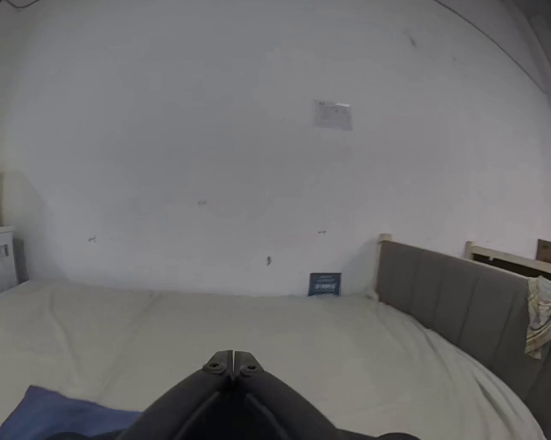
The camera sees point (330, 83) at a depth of 1.23 m.
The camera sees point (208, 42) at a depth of 1.12 m.
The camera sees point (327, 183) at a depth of 1.24 m.
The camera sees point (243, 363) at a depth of 0.09 m.
